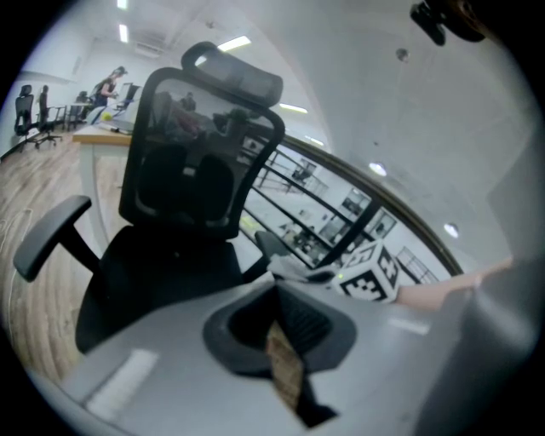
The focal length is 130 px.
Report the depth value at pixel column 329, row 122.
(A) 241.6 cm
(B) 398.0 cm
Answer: (A)
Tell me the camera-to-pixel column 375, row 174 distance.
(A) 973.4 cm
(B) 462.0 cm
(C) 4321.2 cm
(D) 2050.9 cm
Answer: (B)
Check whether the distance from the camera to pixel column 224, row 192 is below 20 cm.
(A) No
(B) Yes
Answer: (A)
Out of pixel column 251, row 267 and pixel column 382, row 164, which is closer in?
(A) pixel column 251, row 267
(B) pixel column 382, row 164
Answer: (A)
